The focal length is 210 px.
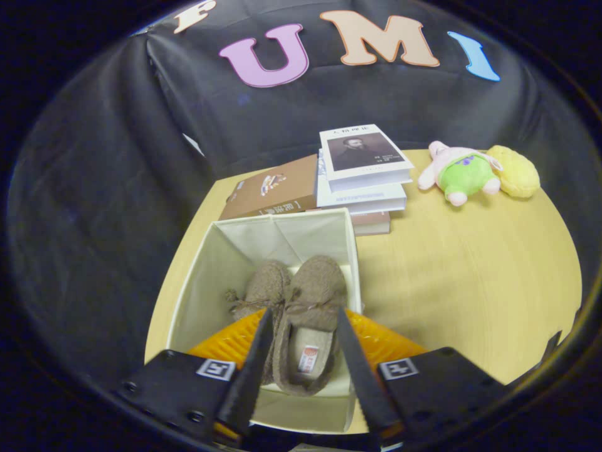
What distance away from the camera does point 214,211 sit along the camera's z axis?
0.63m

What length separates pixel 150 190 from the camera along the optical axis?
0.57 metres

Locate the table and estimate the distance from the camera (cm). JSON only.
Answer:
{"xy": [471, 275], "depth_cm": 26.5}

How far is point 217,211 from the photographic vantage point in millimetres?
619

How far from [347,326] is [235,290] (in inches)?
8.91

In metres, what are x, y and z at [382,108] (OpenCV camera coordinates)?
(0.288, -0.497, 0.589)

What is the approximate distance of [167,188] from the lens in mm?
651

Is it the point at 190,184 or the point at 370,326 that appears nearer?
the point at 370,326

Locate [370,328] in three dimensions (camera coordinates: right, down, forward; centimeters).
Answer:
(4.0, 6.9, 10.2)

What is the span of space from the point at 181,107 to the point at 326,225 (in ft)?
2.89

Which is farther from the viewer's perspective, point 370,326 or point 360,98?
point 360,98

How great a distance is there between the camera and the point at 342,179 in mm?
365

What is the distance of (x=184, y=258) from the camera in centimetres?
53.1

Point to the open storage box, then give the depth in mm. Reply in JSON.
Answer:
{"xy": [200, 275], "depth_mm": 239}

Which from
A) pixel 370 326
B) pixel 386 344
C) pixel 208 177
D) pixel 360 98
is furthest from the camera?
pixel 208 177

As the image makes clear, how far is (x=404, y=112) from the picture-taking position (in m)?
0.57

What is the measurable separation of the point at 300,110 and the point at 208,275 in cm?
72.6

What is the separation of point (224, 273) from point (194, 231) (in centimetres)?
39.3

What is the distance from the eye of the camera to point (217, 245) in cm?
28.1
